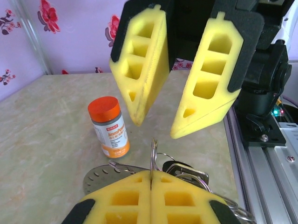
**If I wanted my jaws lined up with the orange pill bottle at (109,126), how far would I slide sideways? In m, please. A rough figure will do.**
0.07 to the left

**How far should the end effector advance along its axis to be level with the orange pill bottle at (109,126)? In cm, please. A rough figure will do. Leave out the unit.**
18

